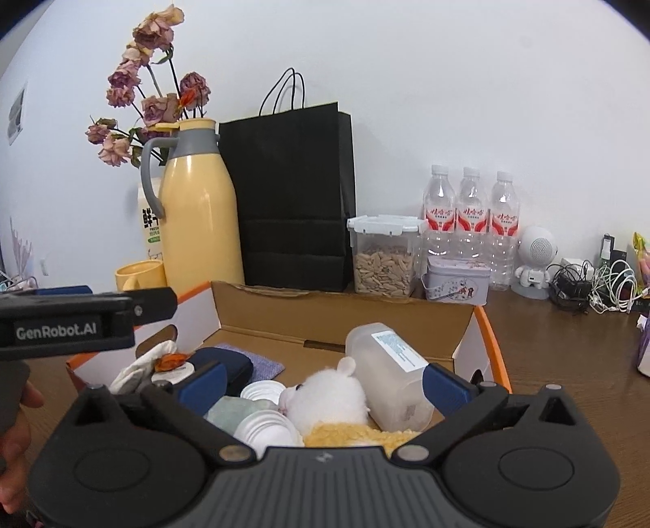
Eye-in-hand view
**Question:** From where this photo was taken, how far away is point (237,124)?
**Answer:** 48.9cm

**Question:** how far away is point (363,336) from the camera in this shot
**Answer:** 24.4cm

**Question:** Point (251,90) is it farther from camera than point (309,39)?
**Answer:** yes

